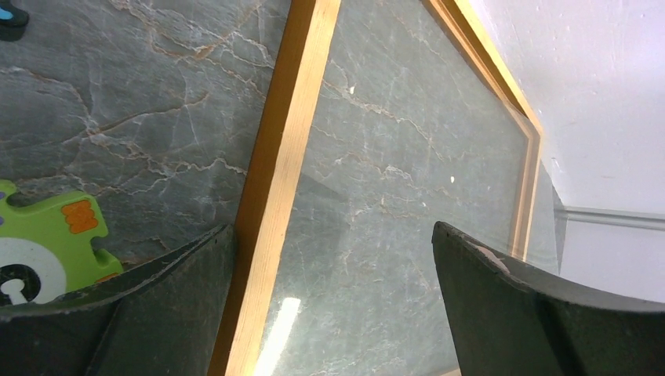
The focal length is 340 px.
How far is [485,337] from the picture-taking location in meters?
0.096

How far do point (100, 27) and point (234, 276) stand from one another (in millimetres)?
106

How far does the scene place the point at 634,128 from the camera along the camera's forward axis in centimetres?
46.9

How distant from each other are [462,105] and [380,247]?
17.1 cm

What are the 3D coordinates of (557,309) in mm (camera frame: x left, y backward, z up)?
(-42, -65, -23)

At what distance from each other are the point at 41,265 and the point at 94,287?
0.027m

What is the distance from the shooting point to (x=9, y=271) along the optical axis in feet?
0.294

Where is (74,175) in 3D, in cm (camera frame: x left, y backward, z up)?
(8.8, -11.2, 0.5)

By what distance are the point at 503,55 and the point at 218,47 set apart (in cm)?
36.9

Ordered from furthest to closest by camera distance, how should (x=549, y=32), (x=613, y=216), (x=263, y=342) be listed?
(x=613, y=216)
(x=549, y=32)
(x=263, y=342)

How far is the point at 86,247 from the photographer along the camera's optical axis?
10.2 cm

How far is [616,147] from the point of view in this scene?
0.525 meters

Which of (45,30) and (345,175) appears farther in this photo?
(345,175)

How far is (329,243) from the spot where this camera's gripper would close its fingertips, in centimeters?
5.7

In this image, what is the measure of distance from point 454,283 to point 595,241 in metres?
0.873

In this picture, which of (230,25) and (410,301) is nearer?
(230,25)

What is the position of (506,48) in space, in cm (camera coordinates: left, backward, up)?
(-19.6, -39.1, 16.3)

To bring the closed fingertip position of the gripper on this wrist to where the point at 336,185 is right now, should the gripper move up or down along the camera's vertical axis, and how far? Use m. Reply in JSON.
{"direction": "up", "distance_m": 0.021}

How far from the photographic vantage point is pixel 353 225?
8.62 inches

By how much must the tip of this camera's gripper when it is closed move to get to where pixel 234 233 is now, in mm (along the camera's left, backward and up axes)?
(44, 0, -1)

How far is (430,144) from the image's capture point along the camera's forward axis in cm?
28.5

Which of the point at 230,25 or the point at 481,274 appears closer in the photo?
the point at 481,274

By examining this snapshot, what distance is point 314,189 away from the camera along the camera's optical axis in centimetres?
19.2

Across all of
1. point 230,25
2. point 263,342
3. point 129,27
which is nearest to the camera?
point 129,27

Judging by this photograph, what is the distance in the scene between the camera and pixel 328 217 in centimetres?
20.2

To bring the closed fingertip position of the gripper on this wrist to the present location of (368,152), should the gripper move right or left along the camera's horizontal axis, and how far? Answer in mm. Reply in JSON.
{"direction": "right", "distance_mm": 22}

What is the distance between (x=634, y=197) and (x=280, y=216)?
0.815 meters
